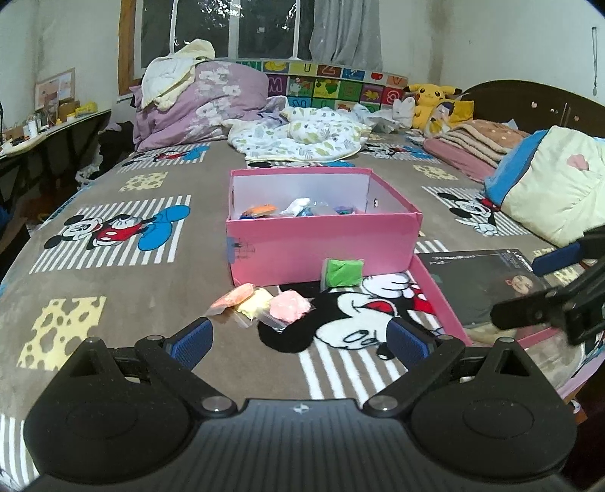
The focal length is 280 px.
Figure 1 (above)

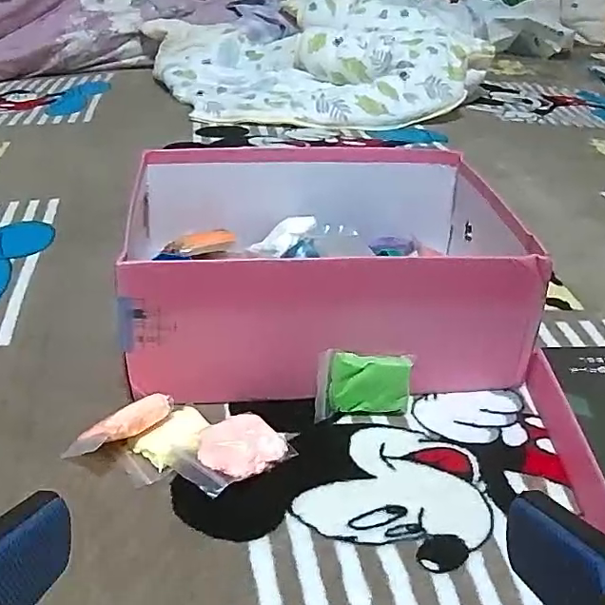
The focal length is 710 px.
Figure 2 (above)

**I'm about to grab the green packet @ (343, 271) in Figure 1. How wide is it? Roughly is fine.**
4 cm

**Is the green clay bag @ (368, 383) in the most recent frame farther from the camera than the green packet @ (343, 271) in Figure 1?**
yes

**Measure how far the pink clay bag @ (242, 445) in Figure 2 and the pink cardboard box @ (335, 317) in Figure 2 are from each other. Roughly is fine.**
10 cm

